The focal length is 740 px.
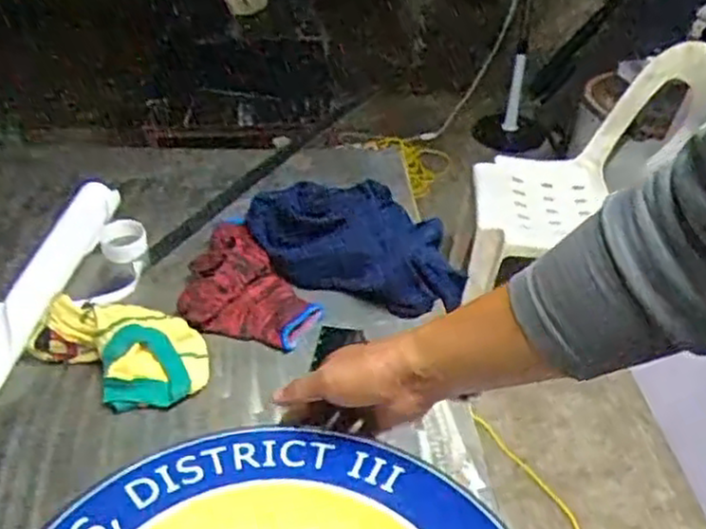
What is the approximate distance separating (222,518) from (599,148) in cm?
162.1

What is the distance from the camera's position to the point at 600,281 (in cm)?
46.3

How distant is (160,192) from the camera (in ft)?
3.348

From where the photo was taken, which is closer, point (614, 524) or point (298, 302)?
point (298, 302)

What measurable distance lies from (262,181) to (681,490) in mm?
1171

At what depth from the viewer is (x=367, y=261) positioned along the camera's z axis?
0.863 m

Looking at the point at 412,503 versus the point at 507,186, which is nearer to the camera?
the point at 412,503

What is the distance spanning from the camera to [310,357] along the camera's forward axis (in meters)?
0.794

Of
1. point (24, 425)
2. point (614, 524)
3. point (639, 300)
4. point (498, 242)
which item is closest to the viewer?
point (639, 300)

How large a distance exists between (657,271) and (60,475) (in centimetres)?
53.1

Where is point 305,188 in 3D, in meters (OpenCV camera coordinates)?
(-0.058, -0.092, 0.890)

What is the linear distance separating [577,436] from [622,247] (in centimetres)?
132.7

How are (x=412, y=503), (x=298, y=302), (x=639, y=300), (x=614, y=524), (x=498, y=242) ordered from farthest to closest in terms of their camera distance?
(x=498, y=242) → (x=614, y=524) → (x=298, y=302) → (x=412, y=503) → (x=639, y=300)

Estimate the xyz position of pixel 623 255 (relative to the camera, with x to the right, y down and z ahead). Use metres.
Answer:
(0.165, -0.005, 0.450)

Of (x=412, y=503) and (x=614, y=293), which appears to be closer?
(x=614, y=293)

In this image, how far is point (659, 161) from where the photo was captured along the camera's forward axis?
2004mm

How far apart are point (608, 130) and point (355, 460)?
1541mm

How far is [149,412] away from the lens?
715mm

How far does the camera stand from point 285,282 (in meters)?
0.864

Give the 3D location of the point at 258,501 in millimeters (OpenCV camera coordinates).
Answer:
(-72, 181, 568)

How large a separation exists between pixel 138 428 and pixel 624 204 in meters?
0.492

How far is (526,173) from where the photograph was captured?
188.2 centimetres

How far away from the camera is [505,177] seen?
73.09 inches
